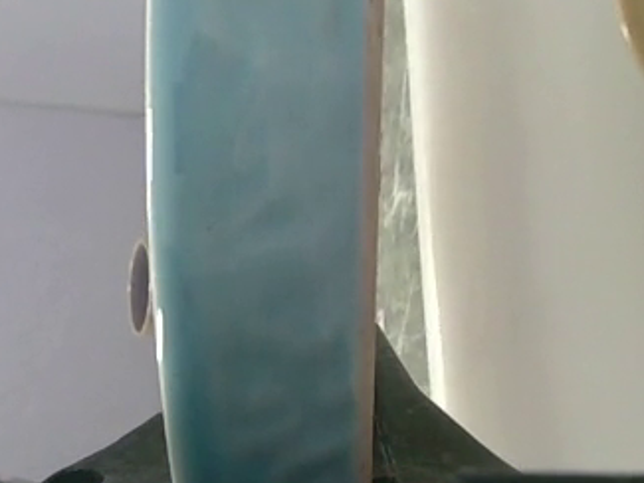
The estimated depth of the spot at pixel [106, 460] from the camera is 8.2 cm.
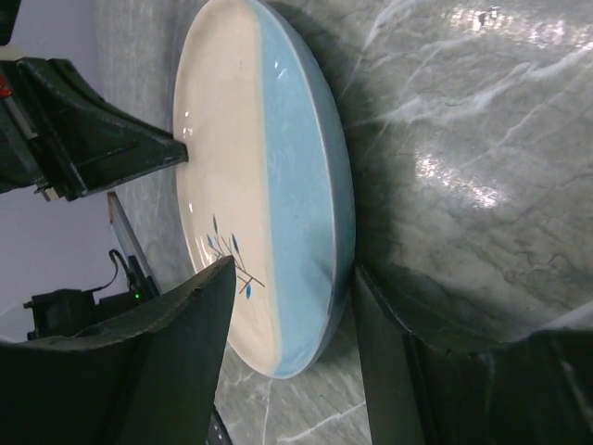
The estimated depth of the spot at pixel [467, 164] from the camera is 10.8 cm.
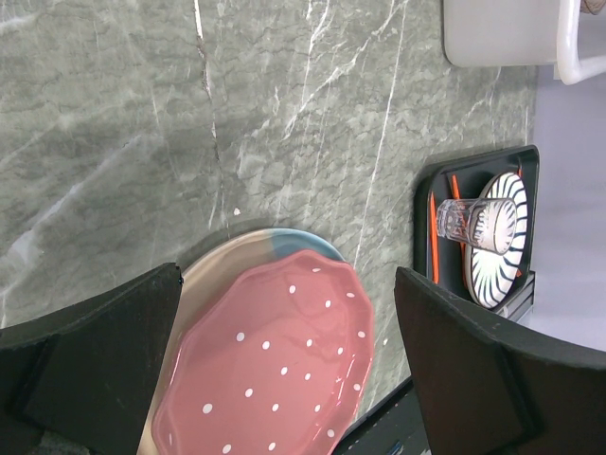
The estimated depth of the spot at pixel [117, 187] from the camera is 20.4 cm.
